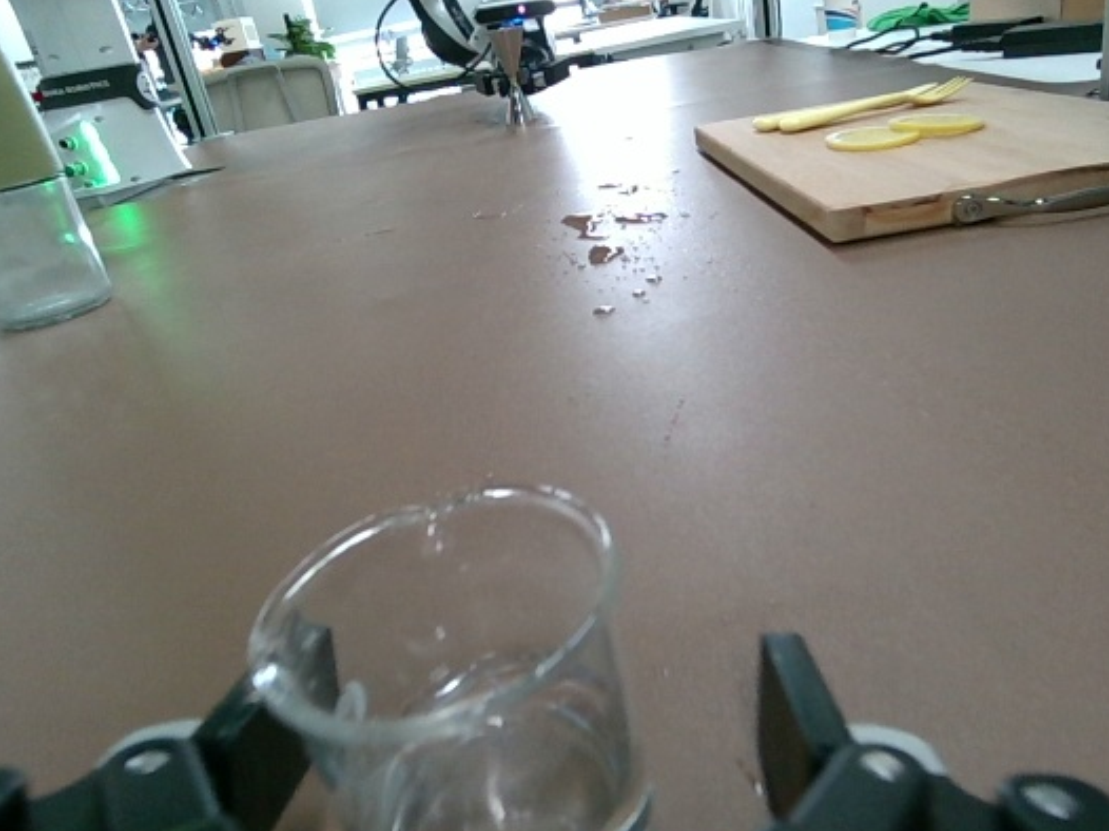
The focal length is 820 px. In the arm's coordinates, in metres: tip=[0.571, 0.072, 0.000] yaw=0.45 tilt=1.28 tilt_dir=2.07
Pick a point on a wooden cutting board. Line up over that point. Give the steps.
Wooden cutting board: pixel (1044, 144)
Where the gripper would land: (548, 657)
Offset right in the picture ~ 0.263 m
Offset up in the picture ~ 0.327 m
Picture right, in the arm's axes = (cos(yaw), sin(yaw)) = (cos(0.45), sin(0.45)) = (0.900, 0.435)
Picture up, in the arm's axes = (-sin(yaw), cos(yaw)) = (-0.435, 0.900)
Move = offset right * picture right + offset up * picture up = 0.263 * (0.900, 0.435) + 0.327 * (-0.435, 0.900) = (0.094, 0.409) m
Goal = tip + move = (0.571, 0.072) + (0.094, 0.409) = (0.665, 0.481) m
Distance to move = sqrt(0.094**2 + 0.409**2) = 0.420 m
Lined up to begin with (within 0.02 m)? 0.420 >= 0.02, so no
